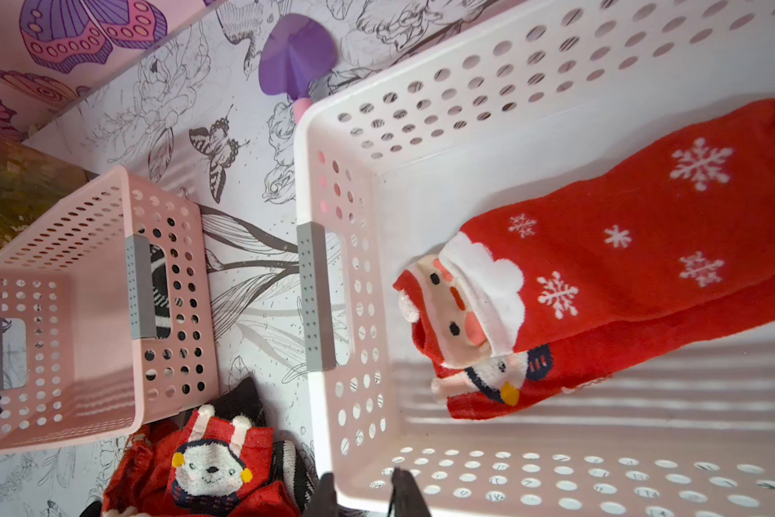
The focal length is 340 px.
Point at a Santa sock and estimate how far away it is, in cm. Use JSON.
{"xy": [735, 199], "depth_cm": 15.2}
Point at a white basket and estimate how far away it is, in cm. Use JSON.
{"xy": [704, 465], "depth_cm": 16.0}
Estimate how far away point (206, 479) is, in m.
0.277
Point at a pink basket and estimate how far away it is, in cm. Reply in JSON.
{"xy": [107, 378], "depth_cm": 42.1}
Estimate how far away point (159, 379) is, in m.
0.279
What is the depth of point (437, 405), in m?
0.236
